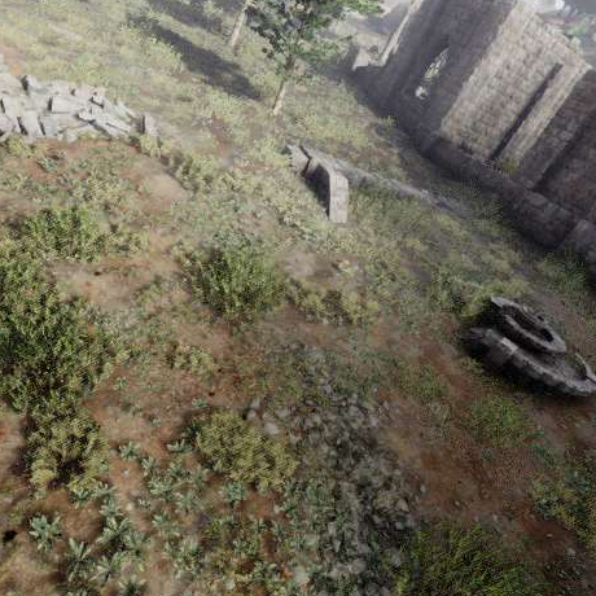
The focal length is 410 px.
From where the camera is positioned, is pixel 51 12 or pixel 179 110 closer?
pixel 179 110

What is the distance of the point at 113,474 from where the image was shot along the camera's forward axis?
5090mm

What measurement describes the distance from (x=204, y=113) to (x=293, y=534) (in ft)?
44.2

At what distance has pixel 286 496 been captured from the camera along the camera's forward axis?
18.9 ft

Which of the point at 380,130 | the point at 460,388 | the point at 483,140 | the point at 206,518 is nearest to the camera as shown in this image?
the point at 206,518

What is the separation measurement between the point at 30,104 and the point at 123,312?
699 cm

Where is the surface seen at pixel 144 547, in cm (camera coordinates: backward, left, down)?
(-457, 183, 296)

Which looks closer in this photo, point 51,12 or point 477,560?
point 477,560

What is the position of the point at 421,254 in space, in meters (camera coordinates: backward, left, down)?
(-13.24, -3.68, -1.27)

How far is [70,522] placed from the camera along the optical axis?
449cm

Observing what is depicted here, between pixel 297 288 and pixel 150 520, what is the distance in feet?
19.9

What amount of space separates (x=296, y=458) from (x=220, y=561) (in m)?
1.92

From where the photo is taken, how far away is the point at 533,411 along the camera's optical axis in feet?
30.3

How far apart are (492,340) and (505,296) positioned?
13.1ft

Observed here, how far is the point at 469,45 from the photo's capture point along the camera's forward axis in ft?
70.1

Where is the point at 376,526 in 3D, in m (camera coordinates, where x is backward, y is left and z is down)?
(-5.91, -1.10, 3.30)

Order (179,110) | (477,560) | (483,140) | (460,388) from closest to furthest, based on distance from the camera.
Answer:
(477,560) → (460,388) → (179,110) → (483,140)

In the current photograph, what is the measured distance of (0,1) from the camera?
1470cm

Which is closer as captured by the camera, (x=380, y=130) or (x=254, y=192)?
(x=254, y=192)

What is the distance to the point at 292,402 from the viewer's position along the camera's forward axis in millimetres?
7152

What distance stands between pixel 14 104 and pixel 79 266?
5.25 metres

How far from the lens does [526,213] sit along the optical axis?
18.6 m

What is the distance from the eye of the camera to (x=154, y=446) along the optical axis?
560 cm
